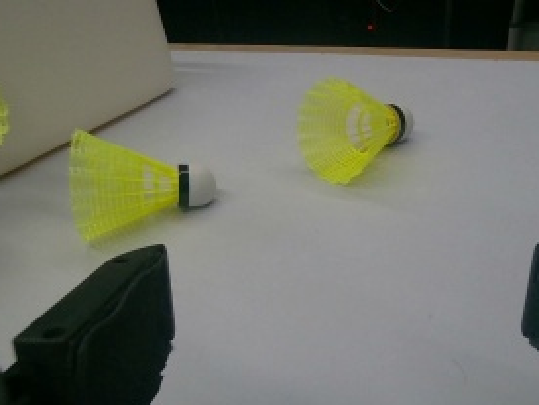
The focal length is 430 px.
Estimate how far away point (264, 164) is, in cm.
31.1
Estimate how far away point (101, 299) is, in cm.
7.0
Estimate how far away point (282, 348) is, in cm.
17.9
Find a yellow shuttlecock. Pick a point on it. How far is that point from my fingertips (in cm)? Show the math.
Where the fingertips would meet: pixel (345, 260), depth ≈ 11.2 cm
Yellow shuttlecock: pixel (349, 124), depth ≈ 29.6 cm
Ahead = object depth - fingertip depth = 29.6 - 11.2 = 18.4 cm
Right of the fingertips ≈ 1.7 cm
Down from the fingertips ≈ -8.3 cm
Total distance = √(ahead² + right² + down²) = √(18.4² + 1.7² + (-8.3)²) = 20.3 cm
